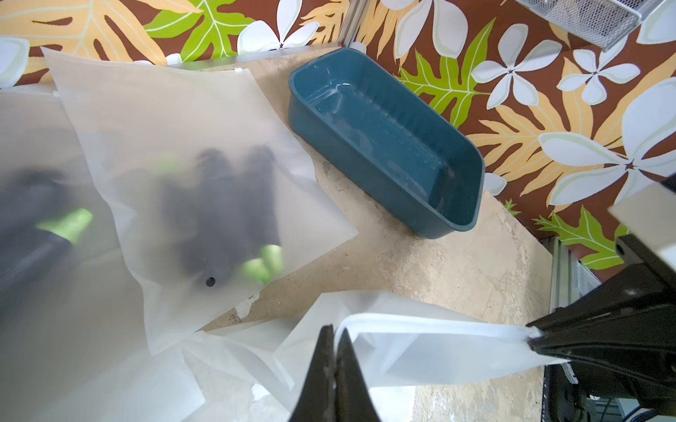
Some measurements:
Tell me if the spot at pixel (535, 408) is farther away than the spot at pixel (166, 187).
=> Yes.
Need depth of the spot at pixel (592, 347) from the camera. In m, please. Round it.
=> 0.16 metres.
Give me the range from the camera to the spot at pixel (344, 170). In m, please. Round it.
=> 0.38 metres.
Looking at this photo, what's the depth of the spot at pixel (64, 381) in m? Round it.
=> 0.18 metres.
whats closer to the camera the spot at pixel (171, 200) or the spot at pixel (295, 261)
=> The spot at pixel (171, 200).
